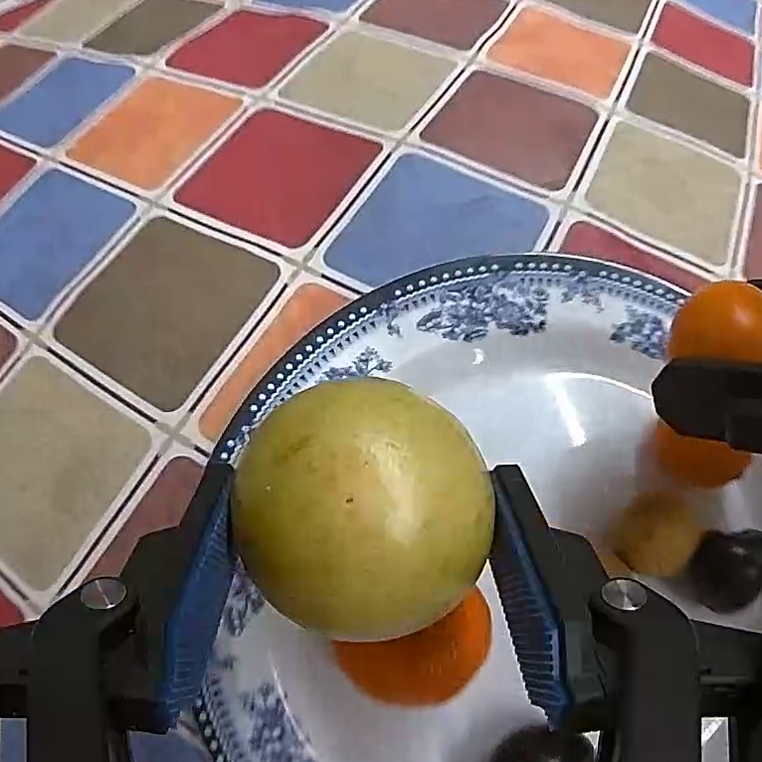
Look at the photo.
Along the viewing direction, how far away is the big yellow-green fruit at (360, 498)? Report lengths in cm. 8.8 cm
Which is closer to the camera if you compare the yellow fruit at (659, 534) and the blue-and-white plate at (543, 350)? the yellow fruit
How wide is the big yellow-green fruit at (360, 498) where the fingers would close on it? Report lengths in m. 0.043 m
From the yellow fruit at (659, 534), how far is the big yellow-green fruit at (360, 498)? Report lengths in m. 0.106 m
